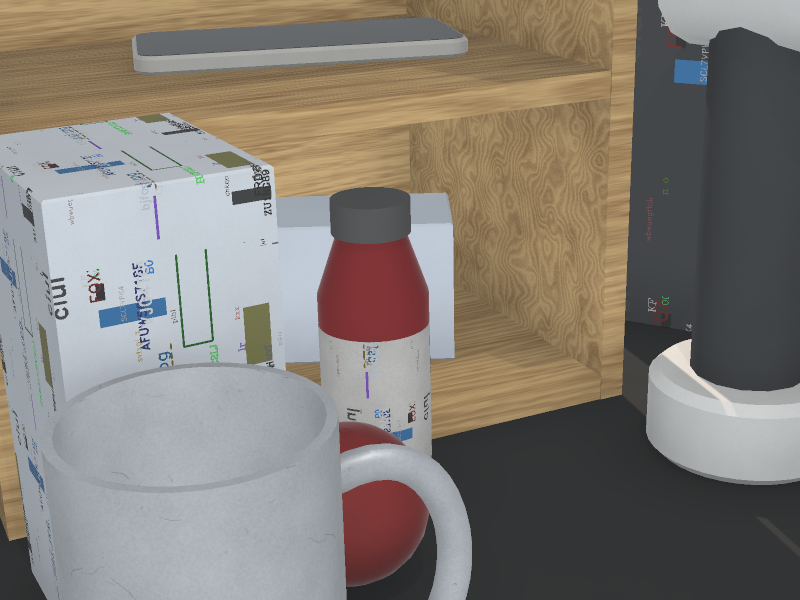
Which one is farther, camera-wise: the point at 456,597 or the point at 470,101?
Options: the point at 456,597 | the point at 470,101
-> the point at 470,101
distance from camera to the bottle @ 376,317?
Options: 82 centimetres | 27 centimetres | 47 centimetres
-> 47 centimetres
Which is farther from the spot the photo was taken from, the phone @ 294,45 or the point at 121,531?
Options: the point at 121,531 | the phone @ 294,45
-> the phone @ 294,45
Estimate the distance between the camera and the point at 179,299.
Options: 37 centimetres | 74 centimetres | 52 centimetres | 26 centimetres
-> 37 centimetres
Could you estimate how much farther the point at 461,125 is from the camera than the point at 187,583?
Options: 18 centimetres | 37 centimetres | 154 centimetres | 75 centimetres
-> 37 centimetres
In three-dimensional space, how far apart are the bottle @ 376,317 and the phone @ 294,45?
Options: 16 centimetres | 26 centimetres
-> 16 centimetres
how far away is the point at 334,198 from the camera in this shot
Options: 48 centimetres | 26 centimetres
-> 48 centimetres
